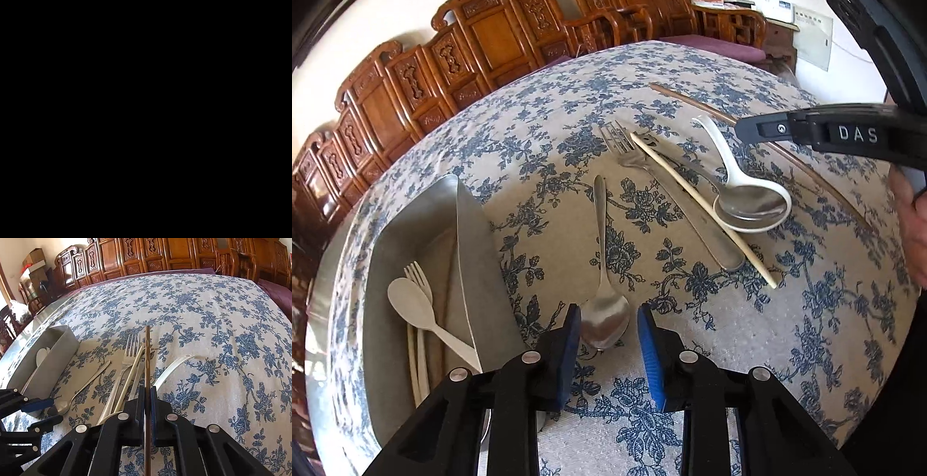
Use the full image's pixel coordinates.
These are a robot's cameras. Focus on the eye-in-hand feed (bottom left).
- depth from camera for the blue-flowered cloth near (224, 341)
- 20.2 centimeters
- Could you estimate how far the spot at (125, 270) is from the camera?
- 113.9 centimeters
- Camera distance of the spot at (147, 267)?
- 106.5 centimeters
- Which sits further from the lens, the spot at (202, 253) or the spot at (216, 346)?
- the spot at (202, 253)
